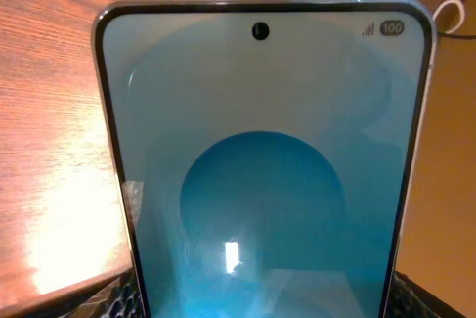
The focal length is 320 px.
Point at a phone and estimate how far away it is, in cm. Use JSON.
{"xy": [263, 94], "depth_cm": 7.1}
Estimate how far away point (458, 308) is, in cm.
78.1
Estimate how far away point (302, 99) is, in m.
0.071
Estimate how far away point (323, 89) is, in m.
0.070
